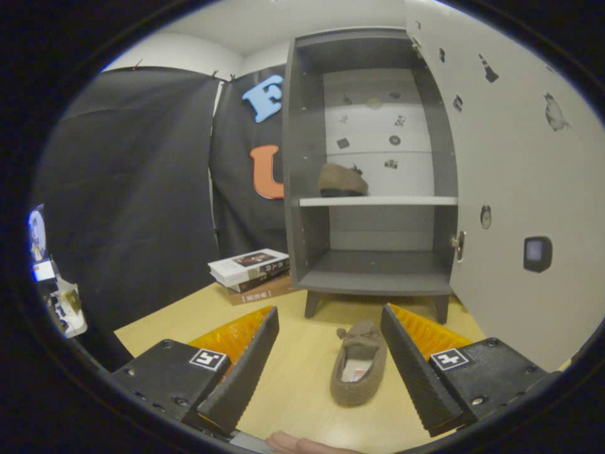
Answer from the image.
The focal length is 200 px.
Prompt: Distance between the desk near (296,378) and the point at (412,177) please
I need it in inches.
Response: 26.8 inches

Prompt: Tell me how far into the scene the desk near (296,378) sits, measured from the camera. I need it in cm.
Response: 27.0 centimeters

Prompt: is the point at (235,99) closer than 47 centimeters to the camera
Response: Nope

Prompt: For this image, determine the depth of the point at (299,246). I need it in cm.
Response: 44.8 centimeters

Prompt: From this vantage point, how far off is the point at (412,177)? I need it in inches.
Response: 21.8 inches

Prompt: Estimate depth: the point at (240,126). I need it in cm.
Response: 97.5 centimeters

